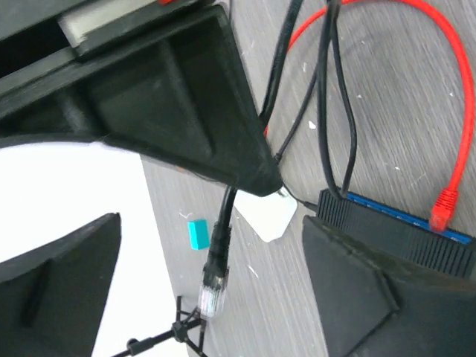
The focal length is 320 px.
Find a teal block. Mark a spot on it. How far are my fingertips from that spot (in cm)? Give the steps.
Where the fingertips would meet: at (210, 219), depth ≈ 14.9 cm
Teal block: at (197, 226), depth ≈ 57.0 cm
Ahead = object depth − fingertip depth = 57.0 − 14.9 = 42.1 cm
Right of the fingertips ≈ -3.0 cm
Down from the fingertips ≈ 6.3 cm
Straight-line distance = √(ahead² + right² + down²) = √(42.1² + (-3.0)² + 6.3²) = 42.7 cm
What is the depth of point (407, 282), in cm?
6.8
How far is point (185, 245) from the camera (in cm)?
66.0
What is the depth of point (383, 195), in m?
0.30
